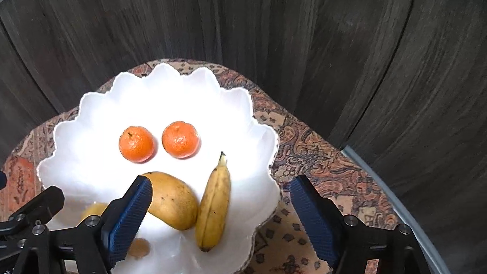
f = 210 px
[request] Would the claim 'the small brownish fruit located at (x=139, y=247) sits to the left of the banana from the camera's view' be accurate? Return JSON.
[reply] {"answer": "yes"}
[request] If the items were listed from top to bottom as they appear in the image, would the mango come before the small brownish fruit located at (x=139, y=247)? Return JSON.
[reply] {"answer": "yes"}
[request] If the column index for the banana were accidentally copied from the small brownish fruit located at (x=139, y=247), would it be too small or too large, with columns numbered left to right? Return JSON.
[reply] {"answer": "too small"}
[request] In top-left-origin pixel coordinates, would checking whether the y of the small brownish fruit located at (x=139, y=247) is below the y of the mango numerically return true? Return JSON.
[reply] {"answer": "no"}
